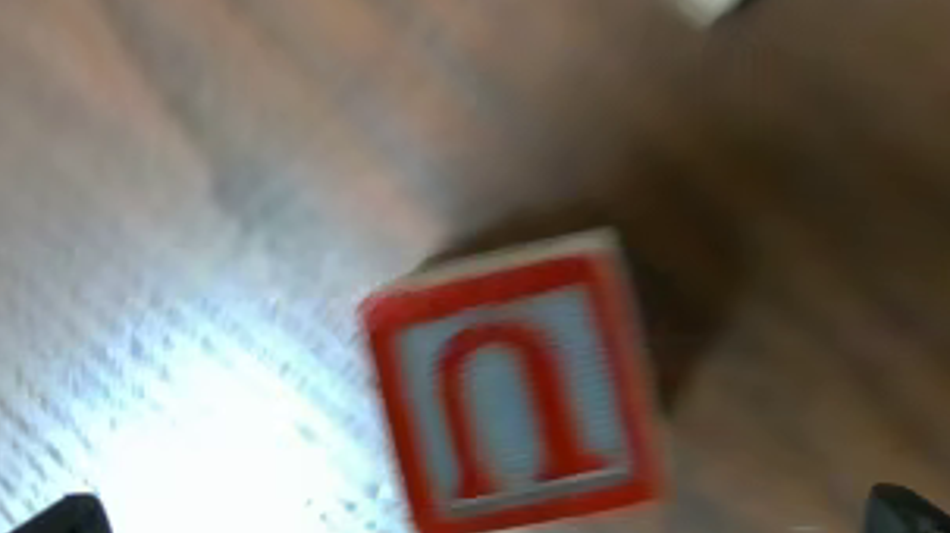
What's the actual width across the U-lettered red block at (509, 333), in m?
0.03 metres
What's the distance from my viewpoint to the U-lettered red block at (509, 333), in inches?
4 inches
